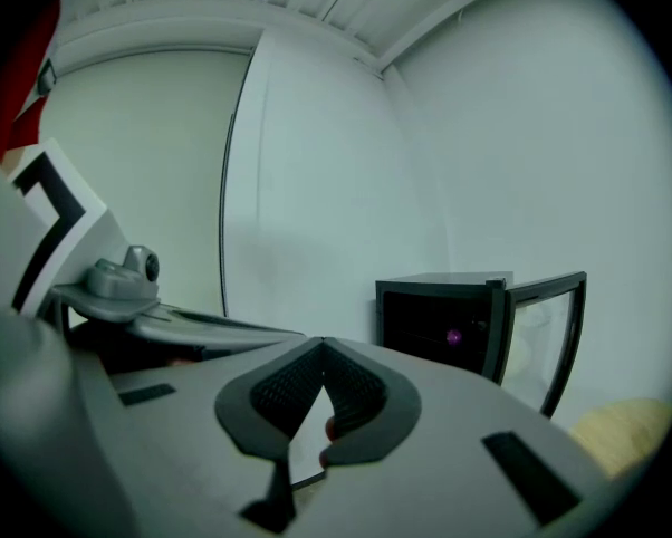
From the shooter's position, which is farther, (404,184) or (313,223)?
(404,184)

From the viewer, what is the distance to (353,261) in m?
0.68

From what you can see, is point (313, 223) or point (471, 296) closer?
point (471, 296)

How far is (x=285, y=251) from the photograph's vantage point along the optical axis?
0.54m

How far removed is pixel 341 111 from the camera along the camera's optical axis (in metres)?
0.67

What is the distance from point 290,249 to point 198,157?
2.008ft

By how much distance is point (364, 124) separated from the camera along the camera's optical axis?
2.453 ft

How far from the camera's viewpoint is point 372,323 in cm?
72.9

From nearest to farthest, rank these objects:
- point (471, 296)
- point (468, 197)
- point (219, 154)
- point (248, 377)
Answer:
point (248, 377), point (471, 296), point (219, 154), point (468, 197)

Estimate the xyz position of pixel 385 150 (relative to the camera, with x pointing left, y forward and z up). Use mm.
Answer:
(-291, 815, 672)

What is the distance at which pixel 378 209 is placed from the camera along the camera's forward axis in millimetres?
762

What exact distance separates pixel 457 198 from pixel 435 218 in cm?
16.5

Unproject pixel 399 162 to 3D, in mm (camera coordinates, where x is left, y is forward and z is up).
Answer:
(-383, 866, 629)

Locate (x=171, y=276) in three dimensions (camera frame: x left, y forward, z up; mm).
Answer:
(642, 496, -39)

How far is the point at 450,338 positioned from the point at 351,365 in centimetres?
45.9

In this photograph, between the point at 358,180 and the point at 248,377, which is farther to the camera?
the point at 358,180

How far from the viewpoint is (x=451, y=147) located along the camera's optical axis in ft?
2.41

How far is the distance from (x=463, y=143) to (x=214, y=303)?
147.8 centimetres

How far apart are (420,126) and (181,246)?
1.49 meters

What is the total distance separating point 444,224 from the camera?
849 mm

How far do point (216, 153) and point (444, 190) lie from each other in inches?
47.12

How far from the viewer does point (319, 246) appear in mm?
606

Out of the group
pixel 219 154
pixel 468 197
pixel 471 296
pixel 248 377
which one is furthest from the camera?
pixel 468 197
